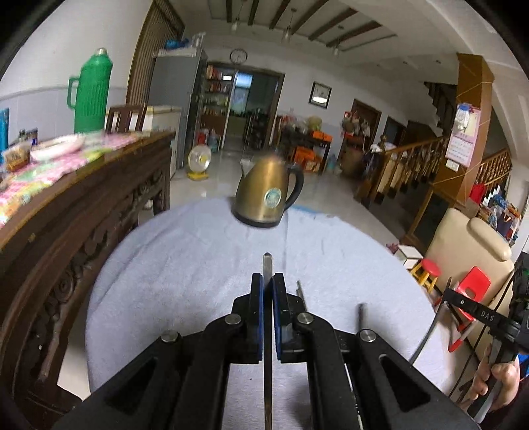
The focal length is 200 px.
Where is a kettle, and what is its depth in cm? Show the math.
Location: (261, 202)
Endpoints: (262, 227), (275, 154)
Apparent span = √((275 - 262)² + (227 - 154)²) = 74 px
True span ≈ 21.2 cm
Distance = focal length × true span / apparent span = 200 × 21.2 / 74 = 57.3 cm
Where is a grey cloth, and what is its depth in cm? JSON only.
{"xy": [177, 274], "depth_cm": 38.2}
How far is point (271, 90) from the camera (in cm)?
391.8
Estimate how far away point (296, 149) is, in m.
4.103
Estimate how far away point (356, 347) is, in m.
0.061
